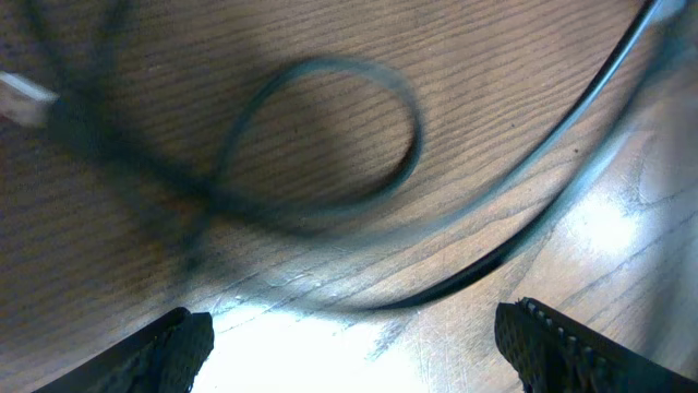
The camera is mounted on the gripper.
Q1. Along the approach direction, how far is the white plug at pixel column 27, row 99 past the fingertips?
A1. Roughly 1.6 in ahead of the tips.

Q2. Give the horizontal offset in the image from the fingertips to the white plug at pixel column 27, row 99.
A2. 3.9 in left.

Q3. Point the gripper at the white plug at pixel column 27, row 99: going by the camera picture, up or down?
A3. Go up to aim at the white plug at pixel column 27, row 99.

